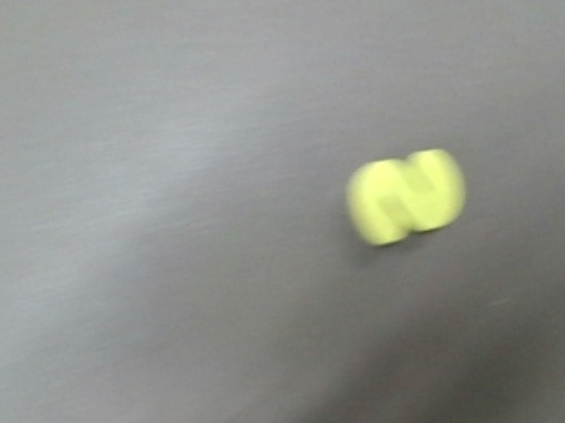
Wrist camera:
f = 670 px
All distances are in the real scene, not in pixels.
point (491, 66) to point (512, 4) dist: 16 mm
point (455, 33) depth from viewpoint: 173 mm
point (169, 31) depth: 170 mm
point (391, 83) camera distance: 172 mm
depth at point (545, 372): 169 mm
